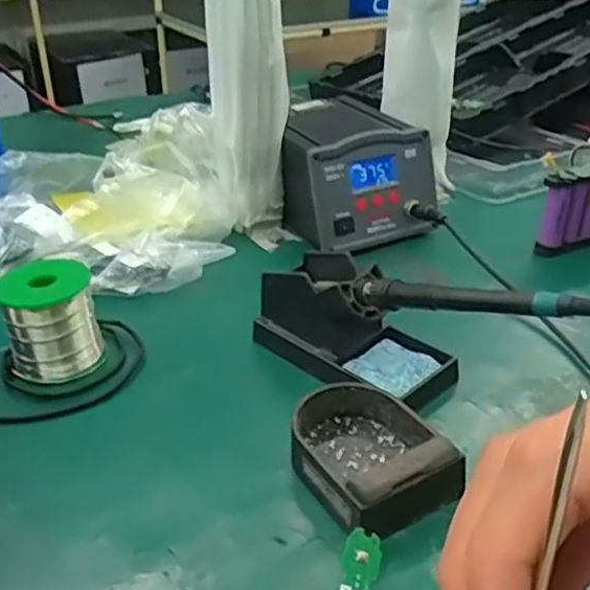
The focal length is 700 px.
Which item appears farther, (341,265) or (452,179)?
(452,179)

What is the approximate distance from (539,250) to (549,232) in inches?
0.77

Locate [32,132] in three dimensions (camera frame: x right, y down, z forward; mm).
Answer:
(-392, -243, 1043)

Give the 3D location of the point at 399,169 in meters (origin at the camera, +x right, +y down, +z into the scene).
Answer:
(0.102, -0.122, 0.684)

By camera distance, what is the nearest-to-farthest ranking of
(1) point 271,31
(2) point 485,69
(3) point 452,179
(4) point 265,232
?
(1) point 271,31
(4) point 265,232
(3) point 452,179
(2) point 485,69

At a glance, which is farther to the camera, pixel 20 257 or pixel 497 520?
pixel 20 257

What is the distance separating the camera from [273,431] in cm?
47.2

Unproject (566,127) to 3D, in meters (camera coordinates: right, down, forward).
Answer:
(0.386, -0.239, 0.995)

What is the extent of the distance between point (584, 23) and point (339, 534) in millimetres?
1062

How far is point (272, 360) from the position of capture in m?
0.549

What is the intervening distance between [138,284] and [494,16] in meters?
0.941

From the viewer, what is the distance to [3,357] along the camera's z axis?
53.8 cm

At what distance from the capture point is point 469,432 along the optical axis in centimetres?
47.0

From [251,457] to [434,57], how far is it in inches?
19.13

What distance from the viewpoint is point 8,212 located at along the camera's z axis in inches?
26.85

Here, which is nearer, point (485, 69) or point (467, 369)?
point (467, 369)

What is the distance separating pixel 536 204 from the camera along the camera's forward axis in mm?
805

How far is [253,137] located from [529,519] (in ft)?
1.887

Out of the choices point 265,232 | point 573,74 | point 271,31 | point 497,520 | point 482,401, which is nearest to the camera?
point 497,520

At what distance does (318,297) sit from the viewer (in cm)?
49.9

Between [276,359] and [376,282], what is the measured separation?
111 mm

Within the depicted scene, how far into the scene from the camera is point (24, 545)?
39.5 centimetres

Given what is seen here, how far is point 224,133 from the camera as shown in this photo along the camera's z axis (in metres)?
0.675
